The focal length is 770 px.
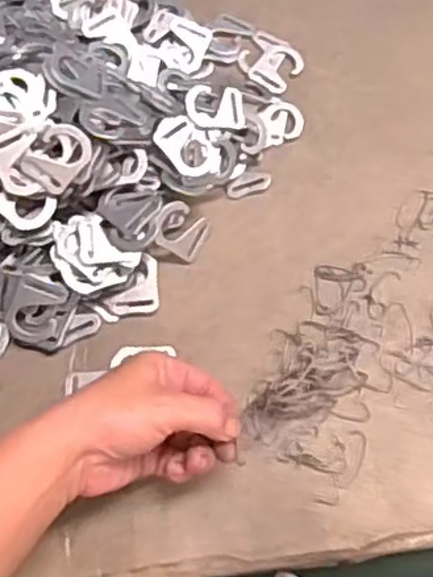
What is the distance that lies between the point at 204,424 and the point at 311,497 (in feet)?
0.339

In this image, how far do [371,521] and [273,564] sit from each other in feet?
0.218

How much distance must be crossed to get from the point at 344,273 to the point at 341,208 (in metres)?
0.051

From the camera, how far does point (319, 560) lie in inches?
19.70

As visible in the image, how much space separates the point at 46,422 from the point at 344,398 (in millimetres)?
199

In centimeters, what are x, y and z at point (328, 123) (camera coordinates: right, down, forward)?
(8.8, -13.1, 59.7)

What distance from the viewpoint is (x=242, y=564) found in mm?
504

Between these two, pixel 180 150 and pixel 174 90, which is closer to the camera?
pixel 180 150

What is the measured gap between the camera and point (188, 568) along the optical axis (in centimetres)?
50.8

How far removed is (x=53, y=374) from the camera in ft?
1.803

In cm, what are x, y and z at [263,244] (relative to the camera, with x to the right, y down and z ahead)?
(3.5, -3.3, 57.1)

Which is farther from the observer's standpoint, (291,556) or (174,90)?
(174,90)

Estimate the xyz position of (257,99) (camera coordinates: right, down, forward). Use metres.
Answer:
(0.032, -0.150, 0.601)

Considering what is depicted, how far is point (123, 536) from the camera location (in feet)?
1.675

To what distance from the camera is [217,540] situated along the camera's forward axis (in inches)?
20.03

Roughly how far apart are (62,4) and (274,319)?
1.059ft

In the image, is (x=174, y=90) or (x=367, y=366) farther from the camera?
(x=174, y=90)

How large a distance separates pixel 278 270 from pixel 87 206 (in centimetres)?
14.6

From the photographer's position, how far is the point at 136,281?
56.2 cm

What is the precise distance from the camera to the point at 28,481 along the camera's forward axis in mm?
423

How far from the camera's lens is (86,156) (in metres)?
0.520
